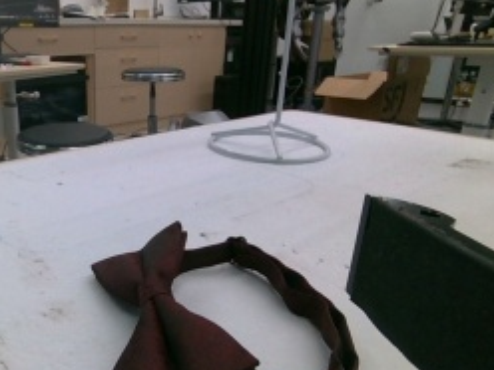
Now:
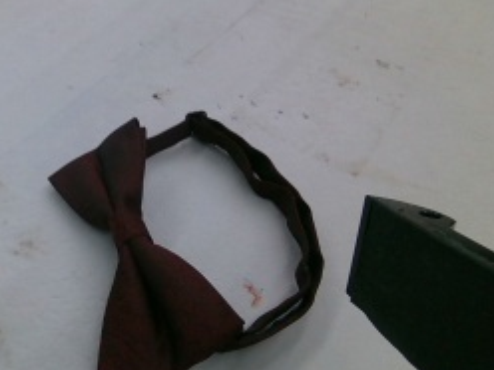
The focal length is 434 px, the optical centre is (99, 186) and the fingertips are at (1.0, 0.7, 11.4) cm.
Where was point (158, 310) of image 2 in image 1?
[171, 353]
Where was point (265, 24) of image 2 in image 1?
[311, 205]
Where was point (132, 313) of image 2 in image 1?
[144, 353]
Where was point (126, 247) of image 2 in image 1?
[150, 302]
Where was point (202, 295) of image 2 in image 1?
[217, 338]
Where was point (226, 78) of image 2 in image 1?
[270, 232]
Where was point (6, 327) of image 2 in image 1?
[15, 367]
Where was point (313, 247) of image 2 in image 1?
[347, 345]
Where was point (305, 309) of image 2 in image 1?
out of view
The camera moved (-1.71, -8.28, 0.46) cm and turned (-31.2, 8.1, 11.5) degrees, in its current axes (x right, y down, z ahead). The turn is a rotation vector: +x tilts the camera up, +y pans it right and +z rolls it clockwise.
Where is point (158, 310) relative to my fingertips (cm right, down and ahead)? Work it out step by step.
In image 1: (171, 353)
Lens distortion: small
With the camera's turn undone = (171, 353) rotated by (31.2, -8.1, -11.5) degrees = (113, 98)
Disparity in y = 98 − 310 = -212 px
Pixels from centre = 98 − 186 = -88 px
Depth = (focal length × move down − pixels from centre × move ahead) / disparity = (434 × (-8.28) − (-88) × 0.46) / (-212) = (-3593.52 − (-40.48)) / (-212) = -3553.04 / (-212) = 16.8 cm
Right of the camera = (x − centre x) × depth / focal length = (158 − 99) × 16.8 / 434 = 2.3 cm
Down from the camera = (y − centre y) × depth / focal length = (310 − 186) × 16.8 / 434 = 4.8 cm
Offset = (right, down, depth) − fingertips = (2.3, 4.8, 16.8) − (1.0, 0.7, 11.4) = (1.3, 4.1, 5.4) cm
Would the fingertips close on that exact spot? no
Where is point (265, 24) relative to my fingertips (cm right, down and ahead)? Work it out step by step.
In image 1: (311, 205)
Lens distortion: small
With the camera's turn undone = (311, 205) rotated by (31.2, -8.1, -11.5) degrees = (240, -88)
Disparity in y = -88 − 24 = -112 px
Pixels from centre = -88 − 186 = -274 px
Depth = (focal length × move down − pixels from centre × move ahead) / disparity = (434 × (-8.28) − (-274) × 0.46) / (-112) = (-3593.52 − (-126.04)) / (-112) = -3467.48 / (-112) = 31.0 cm
Right of the camera ≈ 11.9 cm
Down from the camera ≈ -11.7 cm
Offset = (right, down, depth) − fingertips = (11.9, -11.7, 31.0) − (1.0, 0.7, 11.4) = (10.9, -12.4, 19.6) cm
Would the fingertips close on that exact spot? no
